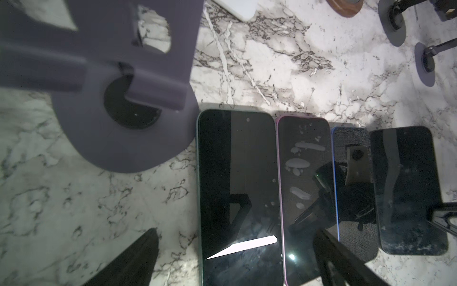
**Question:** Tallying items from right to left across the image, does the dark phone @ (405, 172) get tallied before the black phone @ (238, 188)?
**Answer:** Yes.

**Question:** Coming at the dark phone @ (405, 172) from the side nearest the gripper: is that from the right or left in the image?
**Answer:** Left.

